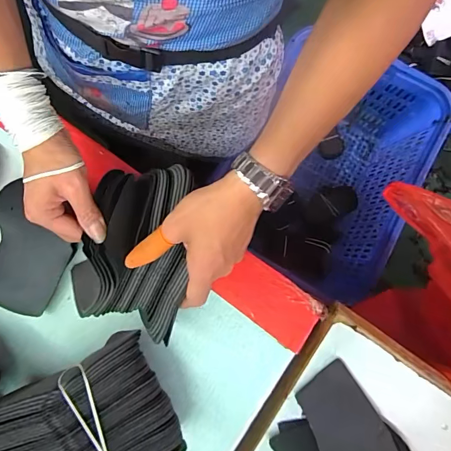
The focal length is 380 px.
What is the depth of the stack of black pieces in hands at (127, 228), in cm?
39.3
